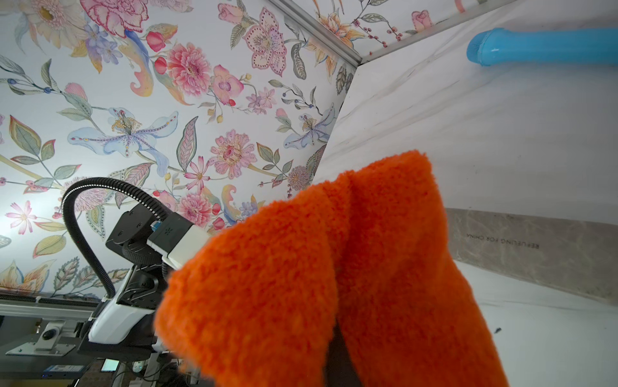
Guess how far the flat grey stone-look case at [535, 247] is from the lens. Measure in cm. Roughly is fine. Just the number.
23
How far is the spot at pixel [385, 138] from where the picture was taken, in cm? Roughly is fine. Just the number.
53
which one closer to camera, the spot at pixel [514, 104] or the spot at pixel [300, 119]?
spot at pixel [514, 104]
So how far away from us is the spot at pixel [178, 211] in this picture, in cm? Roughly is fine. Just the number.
71
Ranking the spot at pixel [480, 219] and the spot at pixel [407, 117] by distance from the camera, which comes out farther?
spot at pixel [407, 117]
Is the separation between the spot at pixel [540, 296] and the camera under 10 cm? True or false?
False
